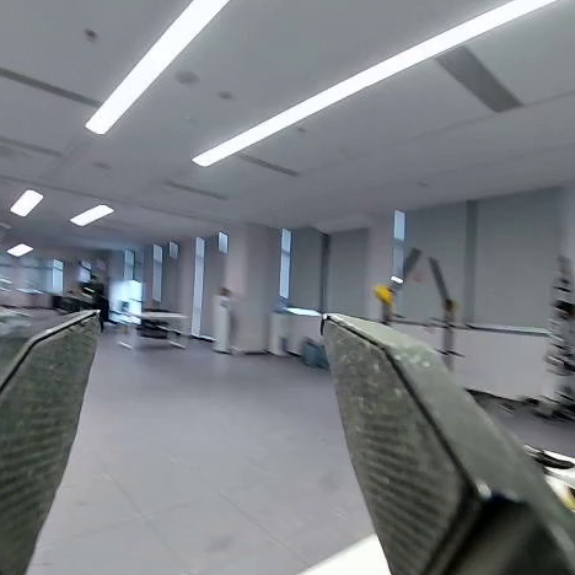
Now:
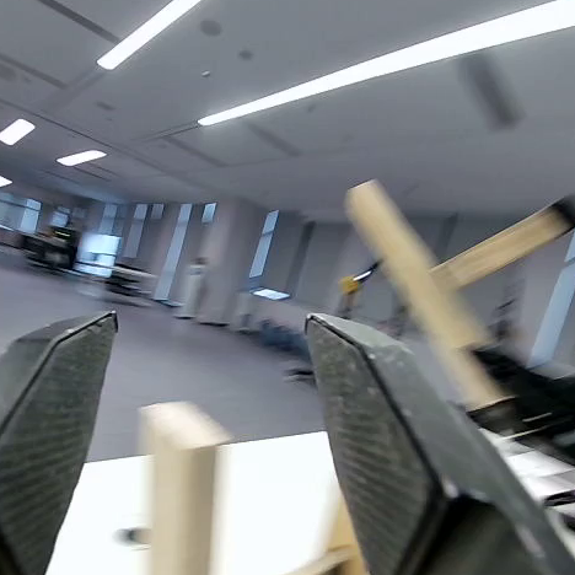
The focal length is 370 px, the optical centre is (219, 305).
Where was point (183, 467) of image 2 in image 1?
out of view
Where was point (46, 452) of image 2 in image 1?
on the gripper
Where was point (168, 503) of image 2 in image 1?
out of view
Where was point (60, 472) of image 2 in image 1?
on the gripper
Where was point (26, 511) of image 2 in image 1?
on the gripper
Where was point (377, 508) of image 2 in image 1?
on the gripper
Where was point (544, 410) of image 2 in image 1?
out of view
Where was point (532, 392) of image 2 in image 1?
out of view
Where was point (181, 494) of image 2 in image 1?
out of view
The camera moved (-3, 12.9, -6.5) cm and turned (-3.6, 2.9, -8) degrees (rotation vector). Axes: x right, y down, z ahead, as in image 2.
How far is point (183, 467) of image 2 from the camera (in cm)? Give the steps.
Same point in image 1: out of view, so can't triangulate
Depth by eye ≈ 14.2 cm
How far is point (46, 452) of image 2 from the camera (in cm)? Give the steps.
Same point in image 1: it moves with the camera, so can't triangulate
Depth by eye ≈ 6.5 cm
